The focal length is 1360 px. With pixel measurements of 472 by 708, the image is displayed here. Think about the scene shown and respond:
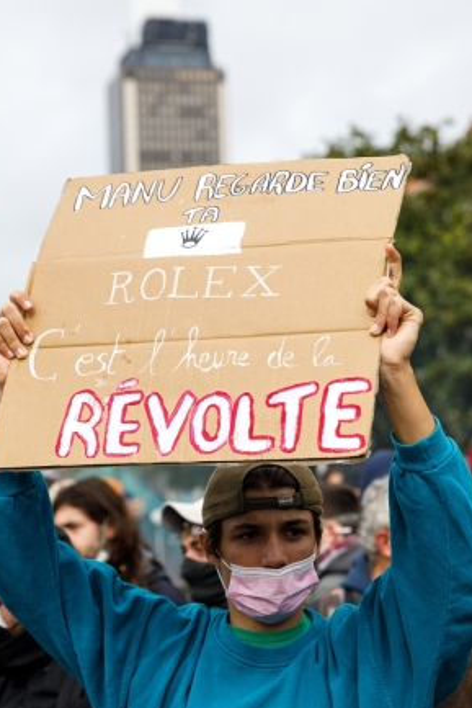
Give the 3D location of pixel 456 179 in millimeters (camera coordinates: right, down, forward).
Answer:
(5388, -4272, 33385)

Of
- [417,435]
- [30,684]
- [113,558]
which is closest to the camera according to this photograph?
[417,435]

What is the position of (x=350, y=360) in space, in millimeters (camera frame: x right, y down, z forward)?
(207, 12, 2463)

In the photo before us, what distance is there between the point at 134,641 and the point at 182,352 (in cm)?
61

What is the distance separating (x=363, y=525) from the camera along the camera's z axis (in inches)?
184

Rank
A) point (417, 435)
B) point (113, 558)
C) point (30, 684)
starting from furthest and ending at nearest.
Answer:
1. point (113, 558)
2. point (30, 684)
3. point (417, 435)

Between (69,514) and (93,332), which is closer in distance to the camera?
(93,332)

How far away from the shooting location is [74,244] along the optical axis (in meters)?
2.86

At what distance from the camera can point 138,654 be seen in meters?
2.74

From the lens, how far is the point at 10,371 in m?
2.71

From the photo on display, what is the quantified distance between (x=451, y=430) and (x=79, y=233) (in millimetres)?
32588

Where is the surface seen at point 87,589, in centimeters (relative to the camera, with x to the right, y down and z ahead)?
(-31, 49, 279)

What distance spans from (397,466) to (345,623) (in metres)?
0.38

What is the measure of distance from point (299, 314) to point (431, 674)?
709 mm

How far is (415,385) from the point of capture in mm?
2490

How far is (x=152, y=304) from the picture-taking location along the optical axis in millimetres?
2680

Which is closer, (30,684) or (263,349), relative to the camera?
(263,349)

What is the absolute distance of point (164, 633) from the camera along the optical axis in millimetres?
2767

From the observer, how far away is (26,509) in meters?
2.72

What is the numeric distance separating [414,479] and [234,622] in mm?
513

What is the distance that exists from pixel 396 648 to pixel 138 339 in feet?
2.53

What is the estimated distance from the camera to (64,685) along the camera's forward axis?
371cm

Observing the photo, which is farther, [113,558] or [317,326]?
[113,558]
